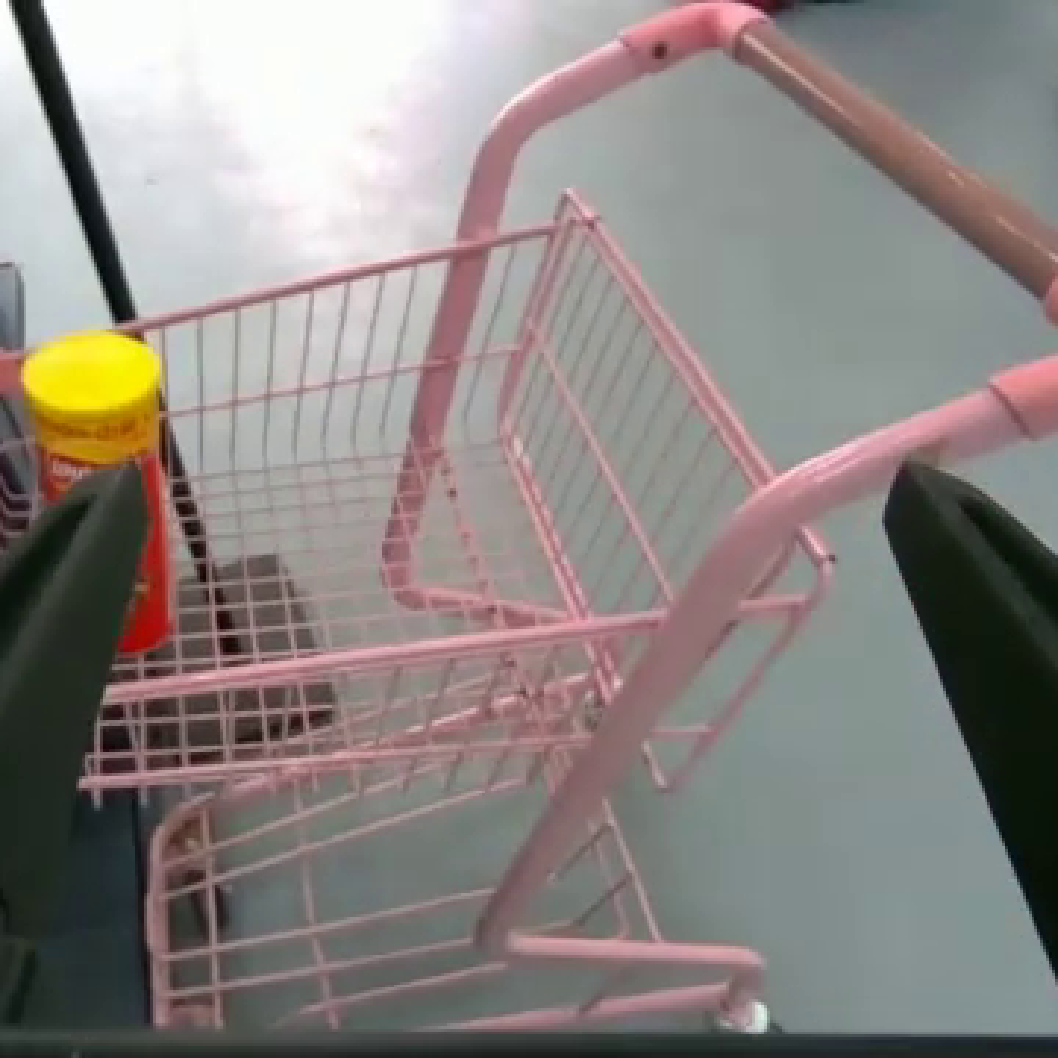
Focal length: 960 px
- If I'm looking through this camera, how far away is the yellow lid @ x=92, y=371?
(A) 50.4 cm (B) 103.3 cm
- (A) 50.4 cm
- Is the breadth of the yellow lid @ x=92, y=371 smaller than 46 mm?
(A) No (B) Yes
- (A) No
